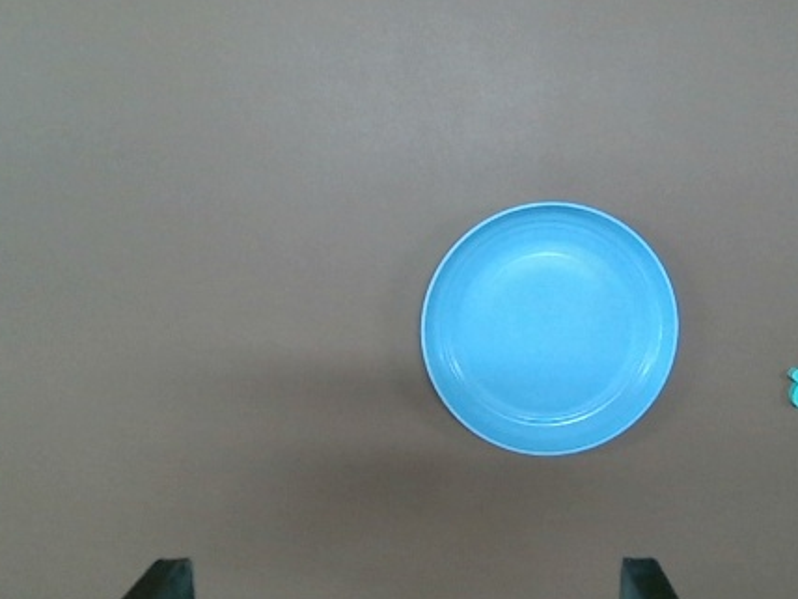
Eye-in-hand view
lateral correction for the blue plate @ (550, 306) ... right
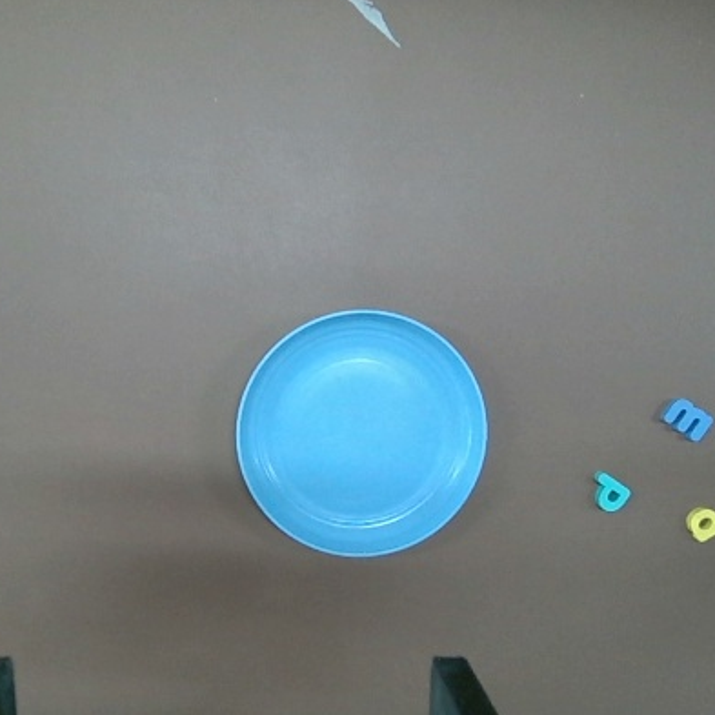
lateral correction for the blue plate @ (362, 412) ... right
